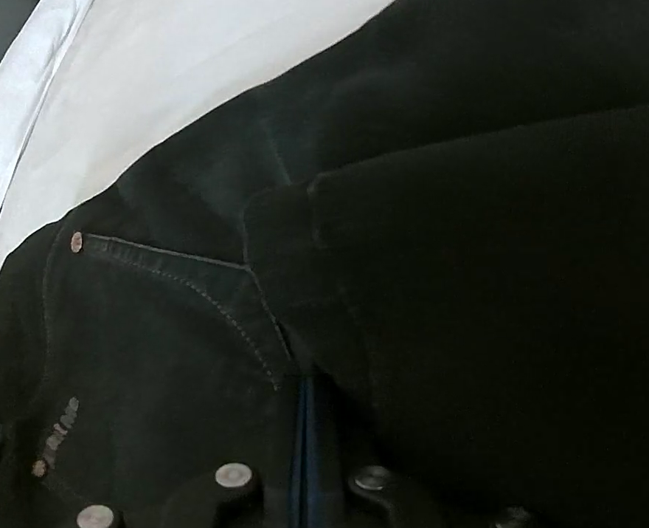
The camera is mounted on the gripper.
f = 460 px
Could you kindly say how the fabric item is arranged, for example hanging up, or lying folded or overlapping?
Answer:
It is lying down with part of the fabric overlapping itself.
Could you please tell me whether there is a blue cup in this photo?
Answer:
No, there isn't.
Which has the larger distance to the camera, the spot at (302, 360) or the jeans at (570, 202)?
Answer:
The spot at (302, 360).
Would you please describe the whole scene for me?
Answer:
A dark garment with stitched seams and small metal rivets fills most of the view, lying against a pale, smooth surface in the upper left. Dark parts with round metal fasteners, apparently belonging to the gripper, are visible along the bottom edge, with a blue strip between them.
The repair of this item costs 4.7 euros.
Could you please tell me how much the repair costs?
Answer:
4.7 euros
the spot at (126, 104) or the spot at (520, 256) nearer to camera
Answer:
The spot at (520, 256).
